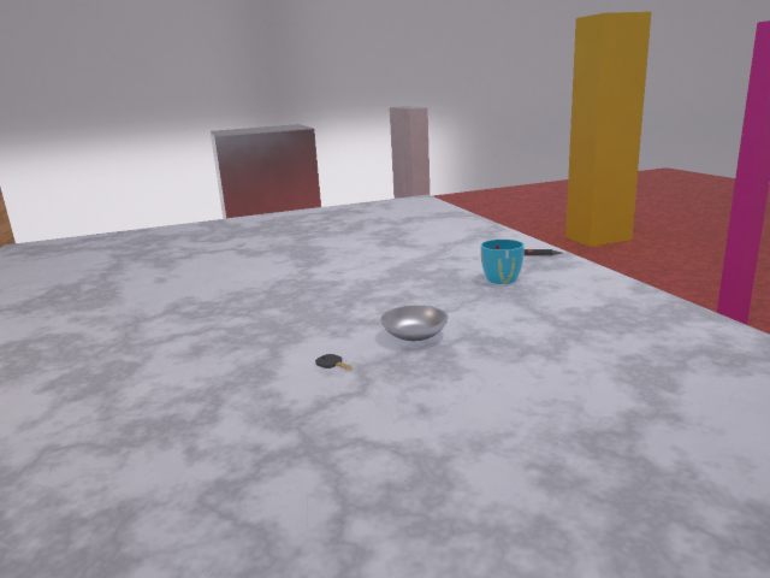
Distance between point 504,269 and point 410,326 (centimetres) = 20 centimeters
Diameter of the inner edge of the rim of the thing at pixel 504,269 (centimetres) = 6 centimeters
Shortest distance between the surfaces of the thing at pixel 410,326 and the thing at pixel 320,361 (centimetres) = 6 centimeters
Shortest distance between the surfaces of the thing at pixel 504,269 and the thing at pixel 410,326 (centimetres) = 16 centimeters
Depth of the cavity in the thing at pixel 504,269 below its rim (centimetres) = 5 centimeters
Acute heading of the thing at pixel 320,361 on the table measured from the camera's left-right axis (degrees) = 40 degrees
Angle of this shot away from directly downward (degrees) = 71 degrees
